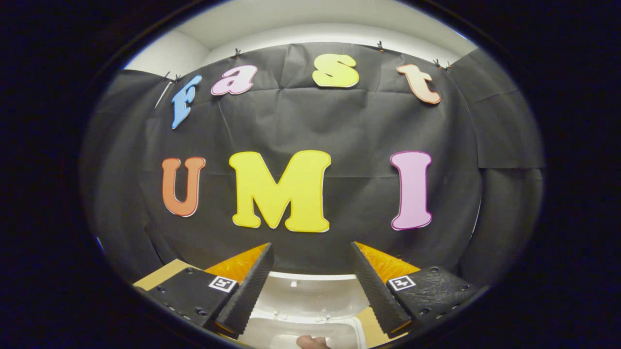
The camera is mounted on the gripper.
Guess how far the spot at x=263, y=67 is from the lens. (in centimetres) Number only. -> 50.6
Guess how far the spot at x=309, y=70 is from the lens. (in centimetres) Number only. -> 49.4
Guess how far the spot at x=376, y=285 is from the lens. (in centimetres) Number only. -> 6.8
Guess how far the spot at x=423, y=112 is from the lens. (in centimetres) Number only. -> 43.9
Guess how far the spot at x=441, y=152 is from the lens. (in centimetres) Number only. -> 42.3
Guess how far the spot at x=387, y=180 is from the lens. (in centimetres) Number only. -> 45.6
